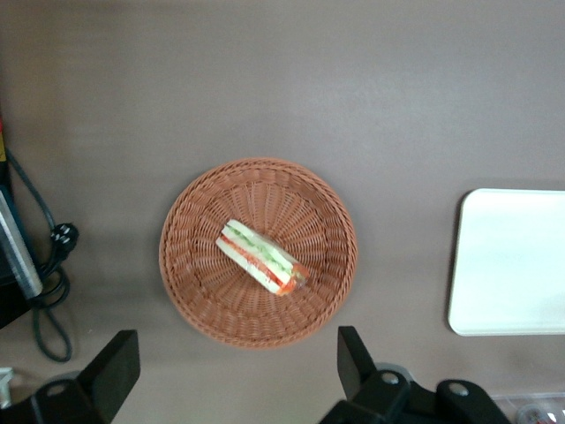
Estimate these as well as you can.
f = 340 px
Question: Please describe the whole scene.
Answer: A sandwich sits in a round brown woven basket on a plain grey surface. A flat white tray-like item is on the right, and a black cable and some dark equipment are on the left. Black gripper parts show along the bottom edge.

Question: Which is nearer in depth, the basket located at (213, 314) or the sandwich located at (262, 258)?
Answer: sandwich

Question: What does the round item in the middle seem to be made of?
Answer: It seems to be made of woven wicker or a similar material.

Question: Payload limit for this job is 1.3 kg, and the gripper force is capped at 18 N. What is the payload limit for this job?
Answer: The payload limit is 1.3 kg.

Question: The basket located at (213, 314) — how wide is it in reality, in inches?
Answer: 11.5

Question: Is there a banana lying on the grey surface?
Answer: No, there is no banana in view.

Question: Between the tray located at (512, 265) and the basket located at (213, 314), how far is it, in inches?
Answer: 20.9

